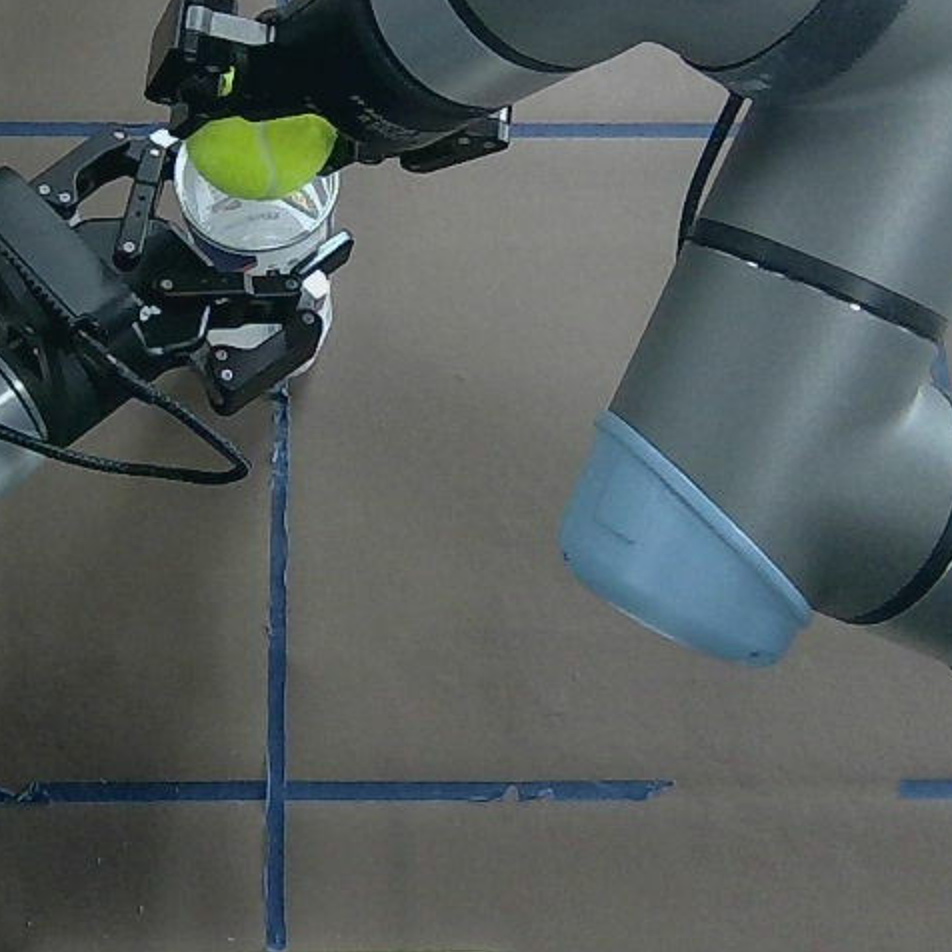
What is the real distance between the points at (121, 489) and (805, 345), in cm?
51.7
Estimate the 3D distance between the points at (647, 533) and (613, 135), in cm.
55.3
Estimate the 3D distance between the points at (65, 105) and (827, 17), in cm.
62.4
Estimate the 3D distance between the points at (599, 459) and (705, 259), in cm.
6.5
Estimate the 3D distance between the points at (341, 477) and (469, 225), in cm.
18.1
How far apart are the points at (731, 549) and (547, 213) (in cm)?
52.5
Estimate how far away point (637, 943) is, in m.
0.731
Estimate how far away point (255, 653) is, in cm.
78.2
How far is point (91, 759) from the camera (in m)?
0.761
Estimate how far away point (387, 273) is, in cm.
86.5
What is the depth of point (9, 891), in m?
0.738
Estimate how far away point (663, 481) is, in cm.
38.2
